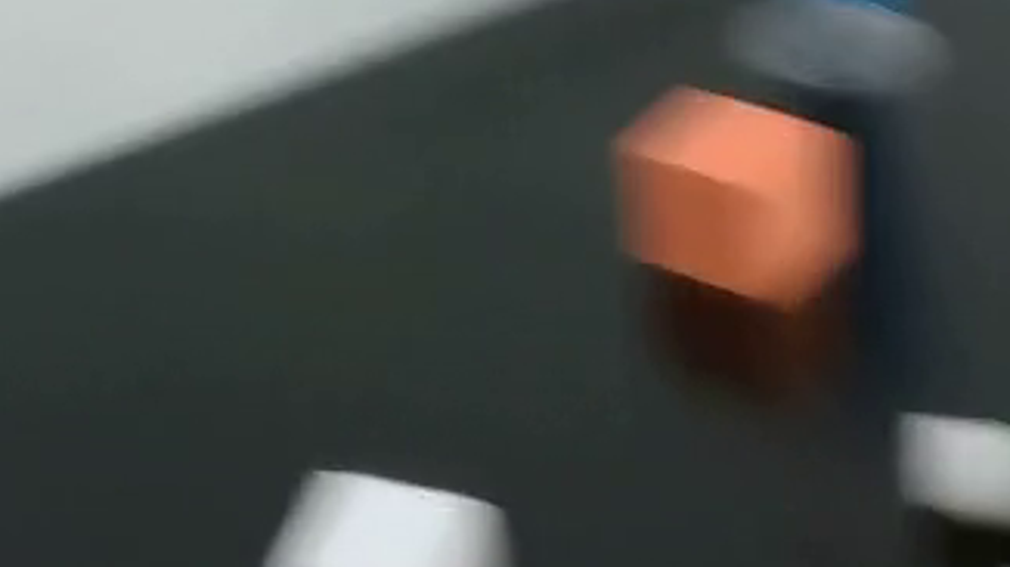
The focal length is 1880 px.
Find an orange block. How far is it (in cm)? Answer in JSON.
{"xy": [738, 196], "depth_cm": 49.4}
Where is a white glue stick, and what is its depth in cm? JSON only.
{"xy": [992, 475], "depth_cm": 41.9}
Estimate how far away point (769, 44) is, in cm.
62.9
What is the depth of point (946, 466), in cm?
42.3
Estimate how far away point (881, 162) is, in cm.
56.5
